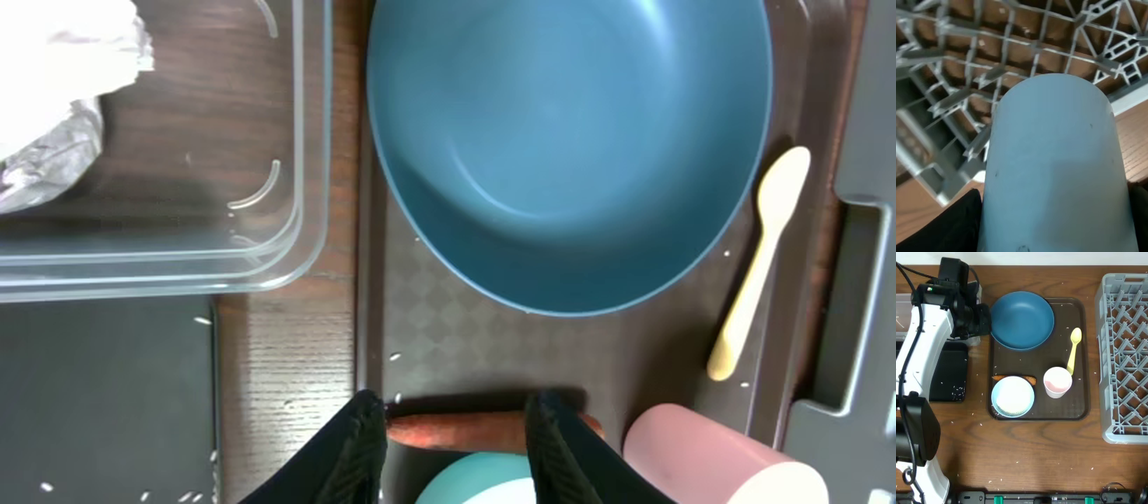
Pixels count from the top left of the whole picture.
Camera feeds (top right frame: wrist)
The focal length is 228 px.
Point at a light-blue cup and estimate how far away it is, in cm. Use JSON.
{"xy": [1057, 134], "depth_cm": 8.7}
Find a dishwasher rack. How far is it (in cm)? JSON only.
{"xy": [1060, 42], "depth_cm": 27.0}
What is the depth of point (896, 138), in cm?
21.5
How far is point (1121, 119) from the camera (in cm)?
30.6
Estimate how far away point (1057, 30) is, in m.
0.265
